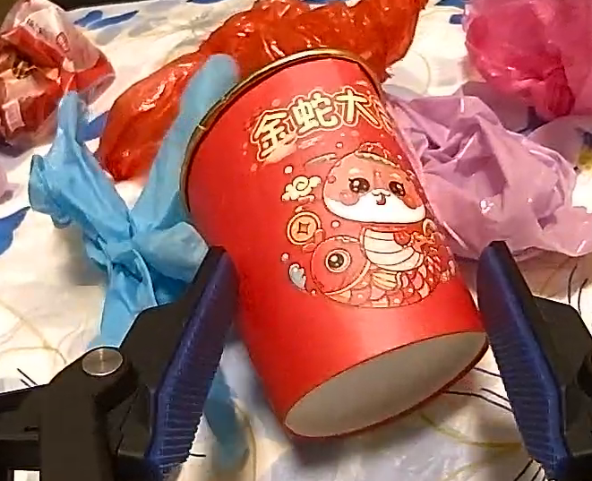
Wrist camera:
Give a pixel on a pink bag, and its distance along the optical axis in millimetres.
x=553, y=0, 170 mm
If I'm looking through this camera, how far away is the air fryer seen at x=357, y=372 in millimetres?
Air fryer not found.
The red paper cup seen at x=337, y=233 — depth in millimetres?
116 mm.
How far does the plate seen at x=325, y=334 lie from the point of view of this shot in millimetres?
No plate in view.
